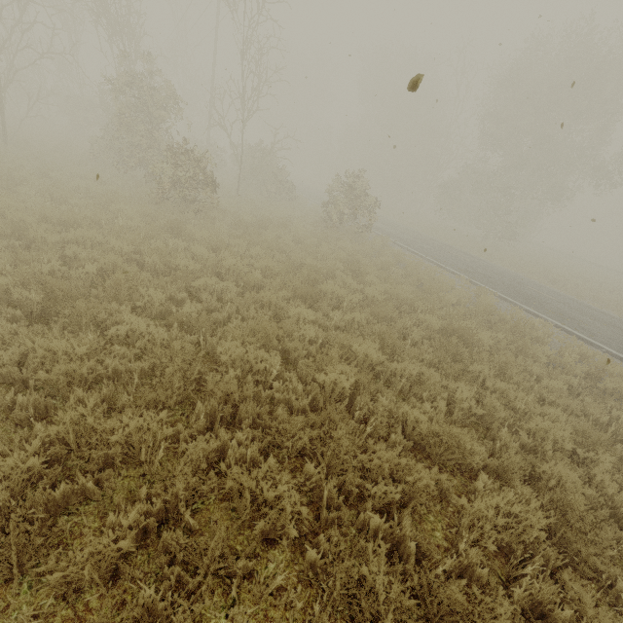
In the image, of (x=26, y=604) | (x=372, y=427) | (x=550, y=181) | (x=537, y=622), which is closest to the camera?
(x=26, y=604)

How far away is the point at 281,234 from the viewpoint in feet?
42.7

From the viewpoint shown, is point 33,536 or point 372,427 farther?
point 372,427

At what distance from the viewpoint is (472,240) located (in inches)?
1096

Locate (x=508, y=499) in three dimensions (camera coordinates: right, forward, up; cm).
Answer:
(248, 391, -237)

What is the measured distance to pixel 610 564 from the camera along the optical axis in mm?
3566

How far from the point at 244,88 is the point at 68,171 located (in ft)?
28.9

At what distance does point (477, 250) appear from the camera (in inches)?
953

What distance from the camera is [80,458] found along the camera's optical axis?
3354 mm

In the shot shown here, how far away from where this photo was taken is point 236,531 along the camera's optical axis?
3.11m

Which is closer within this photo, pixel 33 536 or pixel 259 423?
pixel 33 536

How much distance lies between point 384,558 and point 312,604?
74 cm

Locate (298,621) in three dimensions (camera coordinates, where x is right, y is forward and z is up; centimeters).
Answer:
(-11, 262, -261)

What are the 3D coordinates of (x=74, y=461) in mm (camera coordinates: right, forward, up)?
(-2298, 3020, -1458)

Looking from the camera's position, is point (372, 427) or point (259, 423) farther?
point (372, 427)

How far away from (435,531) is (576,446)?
9.70 feet

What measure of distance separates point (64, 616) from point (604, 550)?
555 cm

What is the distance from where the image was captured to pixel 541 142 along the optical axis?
22.7m

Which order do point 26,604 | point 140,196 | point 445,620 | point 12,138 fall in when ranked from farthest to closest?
point 12,138 > point 140,196 > point 445,620 > point 26,604

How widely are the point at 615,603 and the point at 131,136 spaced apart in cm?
1907
